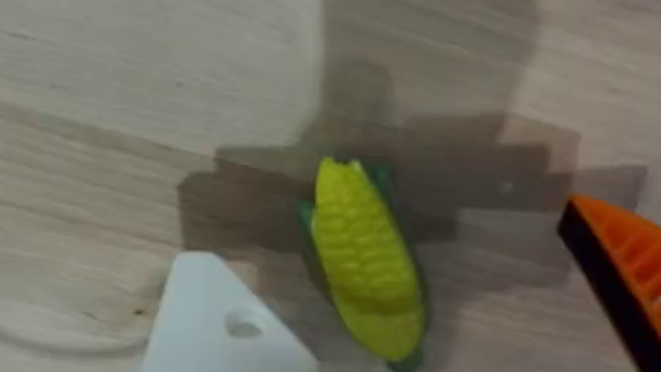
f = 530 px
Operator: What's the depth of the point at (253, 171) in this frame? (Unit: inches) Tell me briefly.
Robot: About 7.6 inches.
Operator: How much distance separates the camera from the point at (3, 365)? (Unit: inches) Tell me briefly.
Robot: Close to 8.6 inches.
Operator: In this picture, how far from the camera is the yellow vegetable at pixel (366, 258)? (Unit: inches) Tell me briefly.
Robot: Estimated at 7.2 inches.
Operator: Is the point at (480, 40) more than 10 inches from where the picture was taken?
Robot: no
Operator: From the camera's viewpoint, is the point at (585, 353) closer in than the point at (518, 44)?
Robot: no
